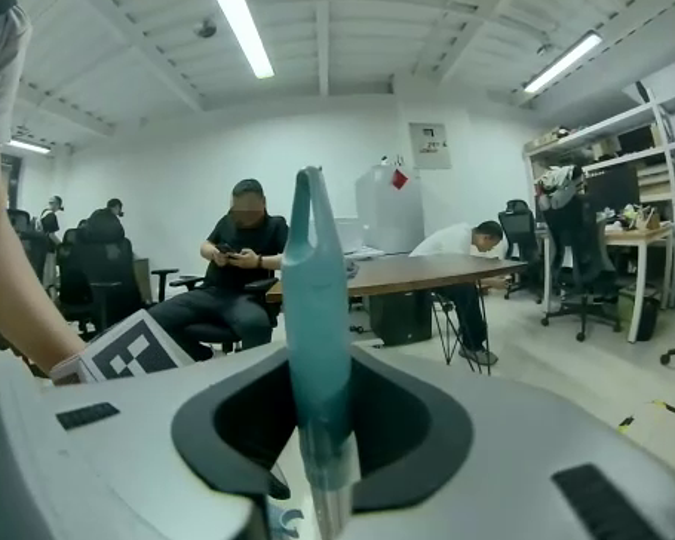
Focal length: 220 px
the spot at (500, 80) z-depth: 202 cm.
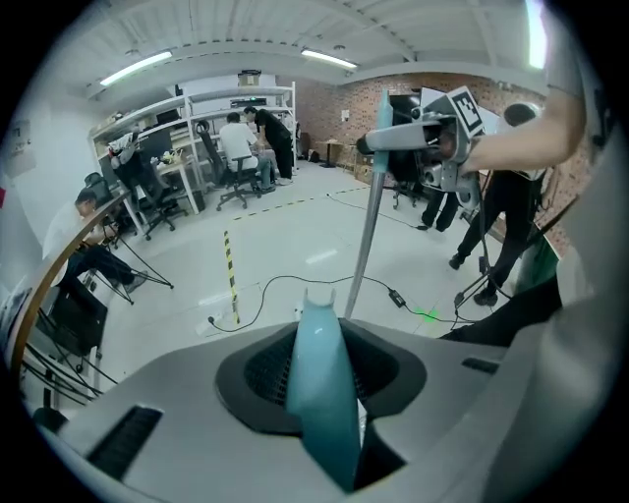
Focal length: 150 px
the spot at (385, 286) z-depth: 95 cm.
